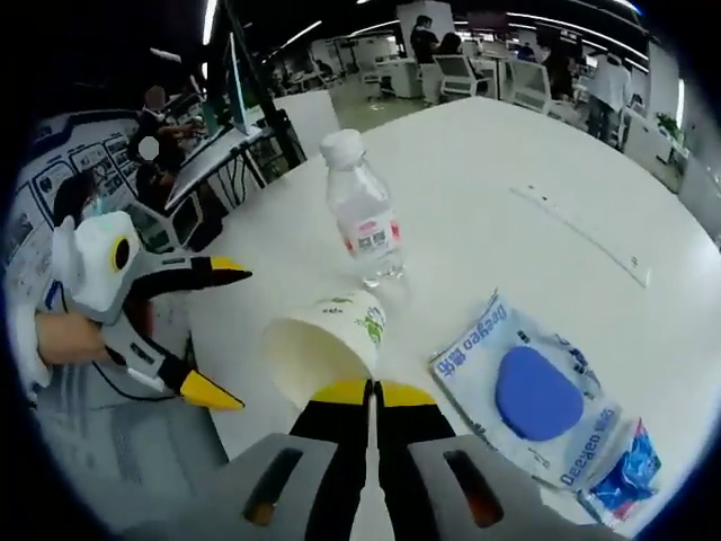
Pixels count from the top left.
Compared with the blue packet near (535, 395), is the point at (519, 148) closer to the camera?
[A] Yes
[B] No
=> B
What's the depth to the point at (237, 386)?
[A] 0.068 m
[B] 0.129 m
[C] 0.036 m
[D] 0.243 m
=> D
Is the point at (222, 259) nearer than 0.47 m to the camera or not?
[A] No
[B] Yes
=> B
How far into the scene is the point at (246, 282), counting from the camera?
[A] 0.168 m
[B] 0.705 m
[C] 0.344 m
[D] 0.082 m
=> C
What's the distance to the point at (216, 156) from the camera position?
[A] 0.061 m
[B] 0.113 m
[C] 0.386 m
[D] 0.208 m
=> C
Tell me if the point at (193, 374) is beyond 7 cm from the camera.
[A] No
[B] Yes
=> B
